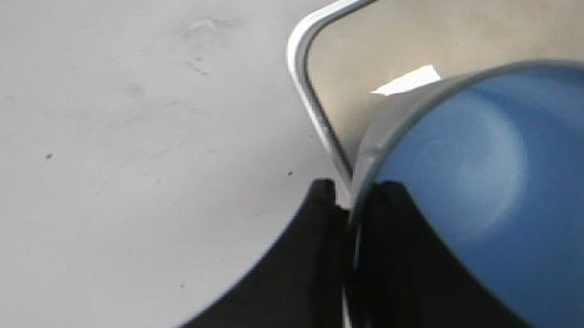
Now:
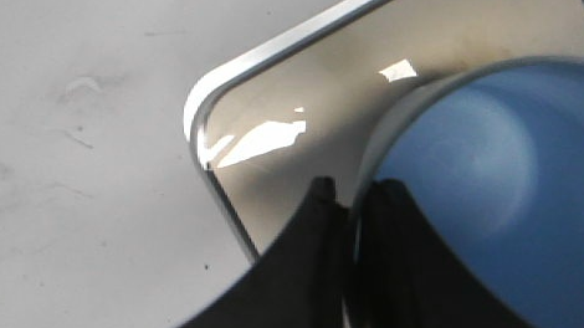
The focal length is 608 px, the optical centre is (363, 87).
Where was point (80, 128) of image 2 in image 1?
[198, 59]
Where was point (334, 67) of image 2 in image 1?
[411, 9]
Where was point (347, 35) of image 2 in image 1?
out of view
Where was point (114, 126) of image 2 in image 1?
[226, 58]
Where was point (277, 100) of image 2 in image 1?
[366, 32]
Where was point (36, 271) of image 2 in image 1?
[157, 170]
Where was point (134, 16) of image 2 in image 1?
out of view
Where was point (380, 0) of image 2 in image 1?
out of view
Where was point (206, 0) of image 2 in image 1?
out of view
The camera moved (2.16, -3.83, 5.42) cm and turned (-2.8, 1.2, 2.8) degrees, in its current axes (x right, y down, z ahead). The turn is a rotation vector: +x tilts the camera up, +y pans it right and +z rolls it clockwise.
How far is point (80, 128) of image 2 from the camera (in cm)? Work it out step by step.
In image 1: (198, 59)
Lens distortion: small
Without the rotation = (198, 59) rotated by (2.8, -1.2, -2.8) degrees = (182, 37)
Parallax in x = 182 - 80 = 102 px
Pixels from centre = 182 - 363 = -181 px
Depth = (focal length * move right - pixels from centre * move ahead) / parallax = (608 * 2.16 - (-181) * 5.42) / 102 = (1313.28 - (-981.02)) / 102 = 2294.3 / 102 = 22.5 cm
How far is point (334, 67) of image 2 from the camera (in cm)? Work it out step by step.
In image 1: (411, 9)
Lens distortion: small
Without the rotation = (411, 9) rotated by (2.8, -1.2, -2.8) degrees = (394, -23)
Parallax in y = -23 - 67 = -90 px
Pixels from centre = -23 - 87 = -110 px
Depth = (focal length * move down - pixels from centre * move ahead) / parallax = (608 * (-3.83) - (-110) * 5.42) / (-90) = (-2328.64 - (-596.2)) / (-90) = -1732.44 / (-90) = 19.2 cm
